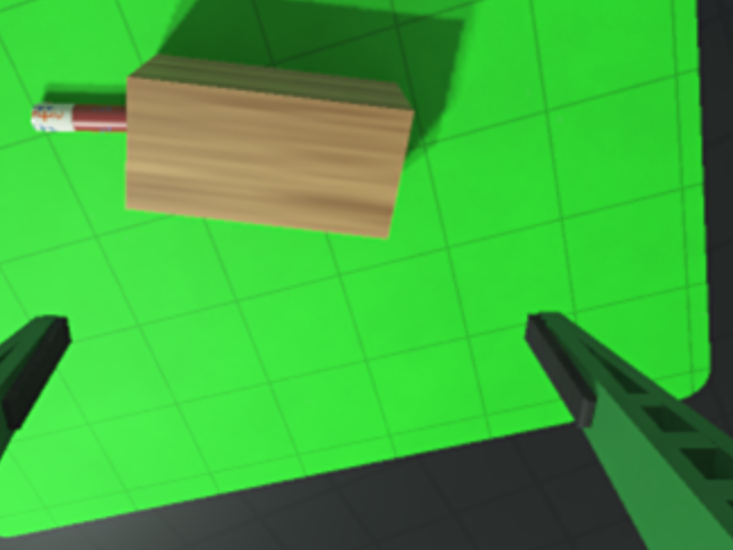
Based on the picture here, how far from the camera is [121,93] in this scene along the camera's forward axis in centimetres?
22.3

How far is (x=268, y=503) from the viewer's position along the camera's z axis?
33.9cm

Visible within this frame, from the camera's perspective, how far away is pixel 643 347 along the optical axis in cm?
30.4

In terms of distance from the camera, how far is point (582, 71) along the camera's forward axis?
237mm

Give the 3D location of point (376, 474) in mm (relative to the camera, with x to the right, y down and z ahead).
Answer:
(4, 102, 333)

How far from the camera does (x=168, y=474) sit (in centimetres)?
32.3

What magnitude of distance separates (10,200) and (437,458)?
23.9 cm

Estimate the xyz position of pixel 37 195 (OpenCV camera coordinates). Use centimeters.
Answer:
(-13.7, -3.3, 24.0)

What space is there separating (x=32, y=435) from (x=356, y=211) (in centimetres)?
21.6

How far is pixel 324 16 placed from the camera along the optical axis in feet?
0.712

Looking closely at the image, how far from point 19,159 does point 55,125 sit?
30 mm

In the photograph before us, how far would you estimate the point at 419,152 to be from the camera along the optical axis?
24.7 cm

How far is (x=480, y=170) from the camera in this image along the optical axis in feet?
0.830
